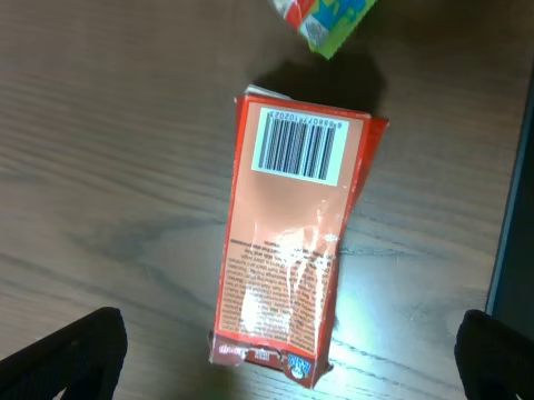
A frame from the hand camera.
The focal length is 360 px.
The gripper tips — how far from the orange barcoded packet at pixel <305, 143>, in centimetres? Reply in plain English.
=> The gap between the jaw tips and the orange barcoded packet at pixel <305, 143> is about 8.8 centimetres.
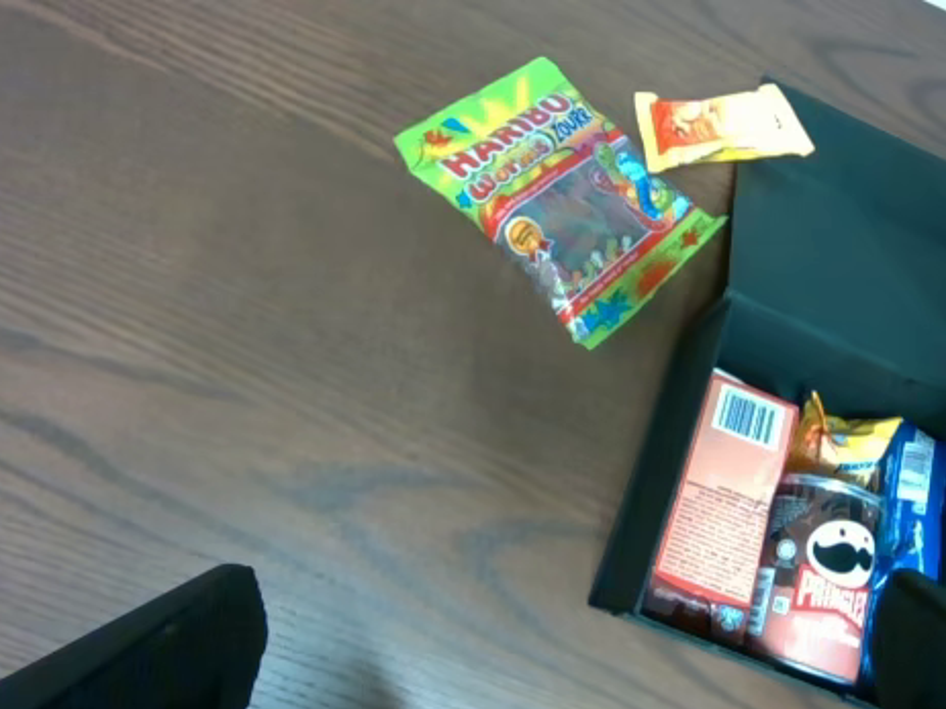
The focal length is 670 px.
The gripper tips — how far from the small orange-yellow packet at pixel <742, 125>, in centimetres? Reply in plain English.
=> The gap between the jaw tips and the small orange-yellow packet at pixel <742, 125> is about 44.9 centimetres.
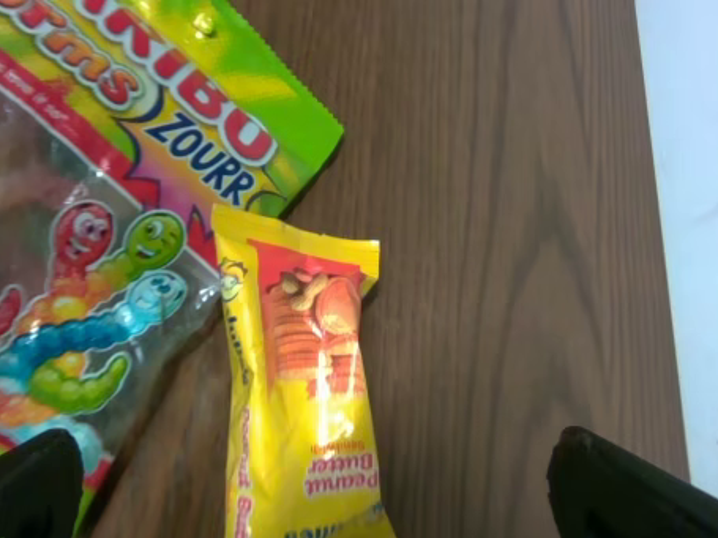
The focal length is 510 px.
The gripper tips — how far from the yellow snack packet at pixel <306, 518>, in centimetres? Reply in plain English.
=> The gap between the jaw tips and the yellow snack packet at pixel <306, 518> is about 5.8 centimetres.
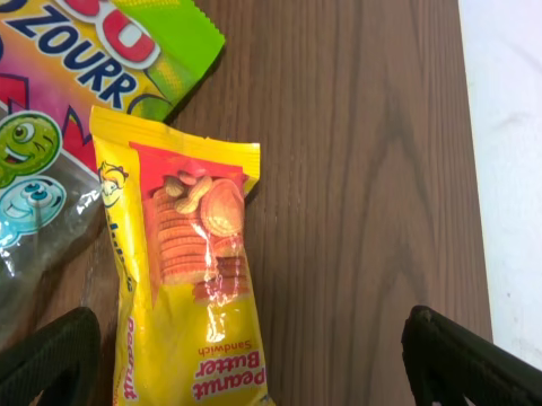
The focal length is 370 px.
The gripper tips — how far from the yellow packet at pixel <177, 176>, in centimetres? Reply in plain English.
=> The gap between the jaw tips and the yellow packet at pixel <177, 176> is about 5.3 centimetres.
